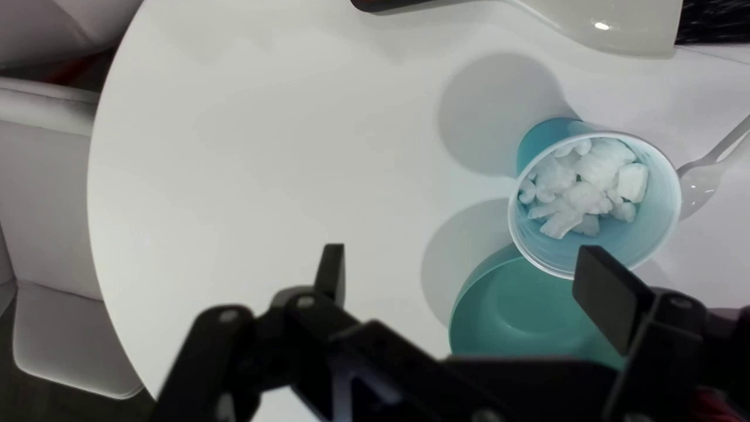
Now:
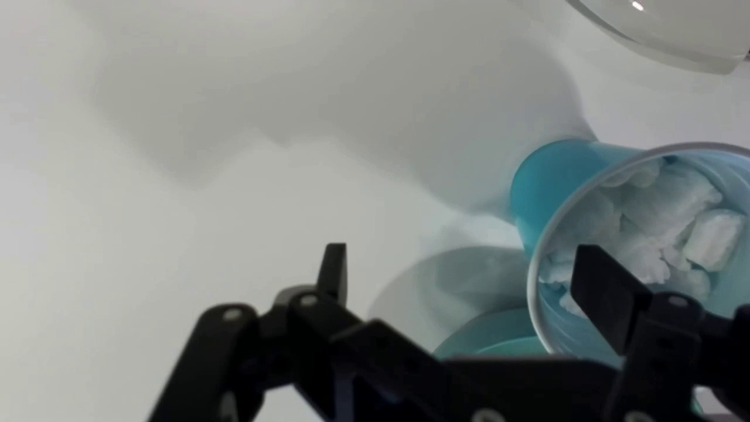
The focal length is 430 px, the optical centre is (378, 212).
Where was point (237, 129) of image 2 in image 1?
[324, 133]
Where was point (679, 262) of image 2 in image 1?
[616, 198]
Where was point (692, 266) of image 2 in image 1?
[624, 200]
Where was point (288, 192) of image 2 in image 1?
[361, 172]
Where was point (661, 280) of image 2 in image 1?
[605, 211]
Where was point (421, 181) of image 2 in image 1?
[452, 157]
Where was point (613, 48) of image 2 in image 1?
[582, 51]
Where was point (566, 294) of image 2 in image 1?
[543, 224]
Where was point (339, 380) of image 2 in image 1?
on the gripper
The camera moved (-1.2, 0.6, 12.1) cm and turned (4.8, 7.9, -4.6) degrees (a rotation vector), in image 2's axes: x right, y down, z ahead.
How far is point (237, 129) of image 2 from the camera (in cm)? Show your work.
In image 1: (324, 133)
Lens distortion: small
Without the rotation = (324, 133) rotated by (-4.8, -7.9, 4.6) degrees = (269, 162)
Disparity in y = 162 − 129 = 33 px
Pixels from centre = 162 − 212 = -50 px
Depth = (focal length × move down − pixels from centre × move ahead) / disparity = (430 × 0.6 − (-50) × 12.1) / 33 = (258 − (-605)) / 33 = 863 / 33 = 26.2 cm
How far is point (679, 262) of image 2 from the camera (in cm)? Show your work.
In image 1: (616, 198)
Lens distortion: small
Without the rotation = (616, 198) rotated by (-4.8, -7.9, 4.6) degrees = (543, 250)
Disparity in x = 543 − 679 = -136 px
Pixels from centre = 543 − 378 = 165 px
Depth = (focal length × move right − pixels from centre × move ahead) / disparity = (430 × (-1.2) − 165 × 12.1) / (-136) = (-516 − 1996.5) / (-136) = -2512.5 / (-136) = 18.5 cm
